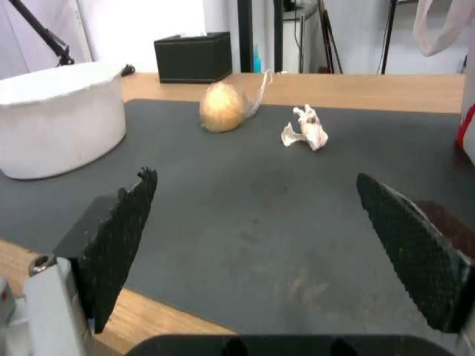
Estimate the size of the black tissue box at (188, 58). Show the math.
Real span: about 22.7 cm
Endpoints: (156, 61), (230, 56)
Span in the image = sqrt((230 - 156)^2 + (61 - 56)^2) = 74 px
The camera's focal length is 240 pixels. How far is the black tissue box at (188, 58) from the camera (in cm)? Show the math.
Distance from the camera = focal length * real span / span in the image = 240 * 22.7 / 74 = 73.6 cm
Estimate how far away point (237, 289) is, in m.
0.20
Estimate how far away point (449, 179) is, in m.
0.28
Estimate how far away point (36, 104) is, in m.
0.31
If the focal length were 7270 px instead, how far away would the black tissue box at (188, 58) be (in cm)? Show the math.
Distance from the camera = focal length * real span / span in the image = 7270 * 22.7 / 74 = 2230.1 cm
